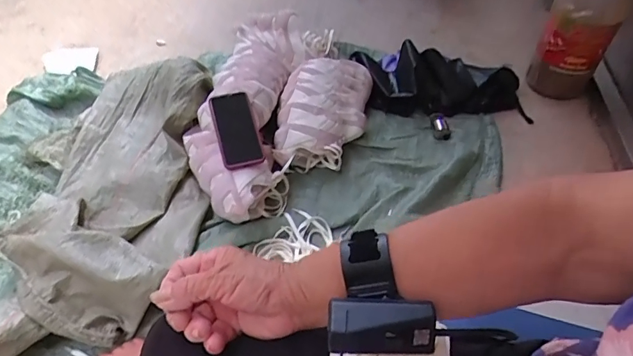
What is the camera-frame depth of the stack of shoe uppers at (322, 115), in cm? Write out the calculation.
Opposite edges: (322, 58), (322, 167)
Physical span across the view ≈ 27.2 cm
Span in the image = 167 - 58 = 109 px
Focal length ≈ 450 px
Depth = focal length * physical span / span in the image = 450 * 27.2 / 109 = 112.3 cm
